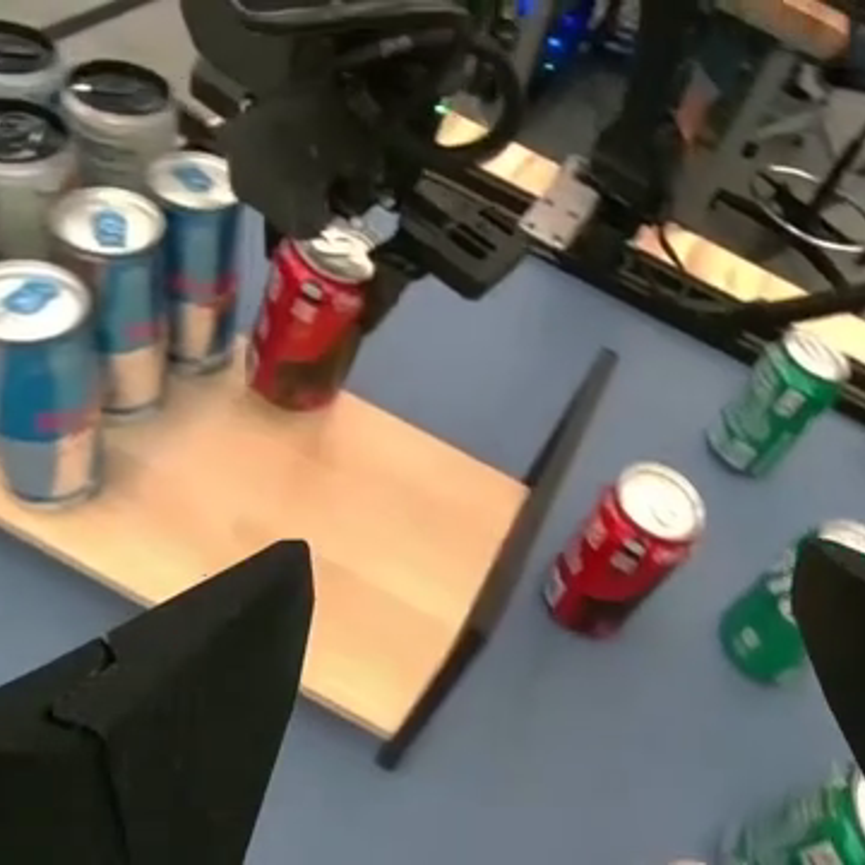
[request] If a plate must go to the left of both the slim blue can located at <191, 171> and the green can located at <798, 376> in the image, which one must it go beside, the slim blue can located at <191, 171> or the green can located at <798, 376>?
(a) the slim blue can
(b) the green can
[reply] a
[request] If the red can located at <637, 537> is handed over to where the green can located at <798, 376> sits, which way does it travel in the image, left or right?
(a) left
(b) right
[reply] b
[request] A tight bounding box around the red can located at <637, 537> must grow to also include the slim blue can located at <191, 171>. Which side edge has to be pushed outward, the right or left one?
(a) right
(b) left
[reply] b
